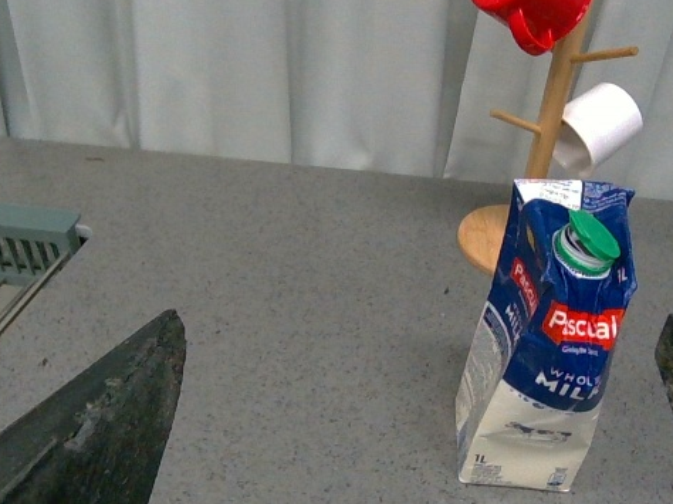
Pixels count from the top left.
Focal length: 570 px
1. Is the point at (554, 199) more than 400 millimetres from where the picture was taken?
No
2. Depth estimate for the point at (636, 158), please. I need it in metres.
0.669 metres
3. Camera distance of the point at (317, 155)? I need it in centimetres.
72.7 centimetres
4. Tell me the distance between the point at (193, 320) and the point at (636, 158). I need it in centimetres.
54.6 centimetres
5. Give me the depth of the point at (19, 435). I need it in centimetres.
7.1 centimetres
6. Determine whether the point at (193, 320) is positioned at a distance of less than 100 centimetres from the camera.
Yes
